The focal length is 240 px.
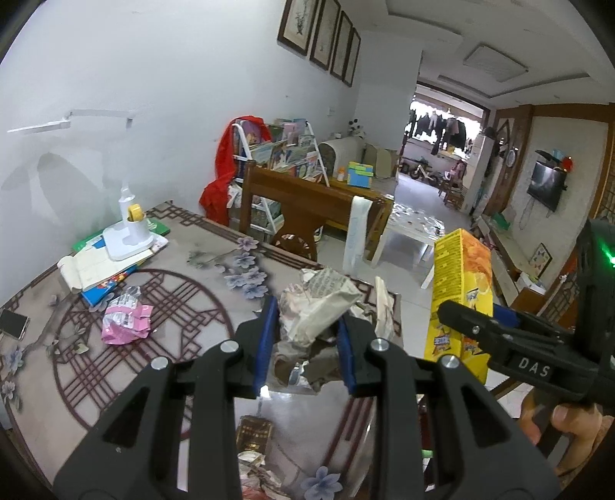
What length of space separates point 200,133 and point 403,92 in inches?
121.80

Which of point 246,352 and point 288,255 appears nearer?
point 246,352

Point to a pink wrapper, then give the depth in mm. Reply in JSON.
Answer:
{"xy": [125, 321], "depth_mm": 308}

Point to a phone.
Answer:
[14, 323]

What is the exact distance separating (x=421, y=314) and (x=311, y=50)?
7.068 ft

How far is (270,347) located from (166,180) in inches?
37.32

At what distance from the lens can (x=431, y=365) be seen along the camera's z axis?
68 millimetres

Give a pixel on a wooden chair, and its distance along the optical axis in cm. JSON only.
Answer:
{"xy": [304, 215], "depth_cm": 67.5}

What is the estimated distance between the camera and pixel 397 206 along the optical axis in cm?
209.8

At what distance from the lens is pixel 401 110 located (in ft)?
9.53

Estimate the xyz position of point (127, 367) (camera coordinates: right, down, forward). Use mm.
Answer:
(-320, 227, 291)

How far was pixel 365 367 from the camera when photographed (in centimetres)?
7.0

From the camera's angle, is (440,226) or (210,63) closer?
(210,63)

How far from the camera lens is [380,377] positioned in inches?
2.56

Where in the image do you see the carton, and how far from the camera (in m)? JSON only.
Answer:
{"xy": [459, 292], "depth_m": 0.151}

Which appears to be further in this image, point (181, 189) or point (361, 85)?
point (361, 85)

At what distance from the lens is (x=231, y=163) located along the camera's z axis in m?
1.05

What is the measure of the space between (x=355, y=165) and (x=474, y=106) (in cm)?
447.2

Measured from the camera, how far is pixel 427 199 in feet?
13.54

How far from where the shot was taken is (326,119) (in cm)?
224.8

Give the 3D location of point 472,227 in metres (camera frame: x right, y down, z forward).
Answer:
(2.721, -0.228, 3.151)

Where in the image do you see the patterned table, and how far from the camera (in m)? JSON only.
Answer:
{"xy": [185, 327], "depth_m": 0.405}
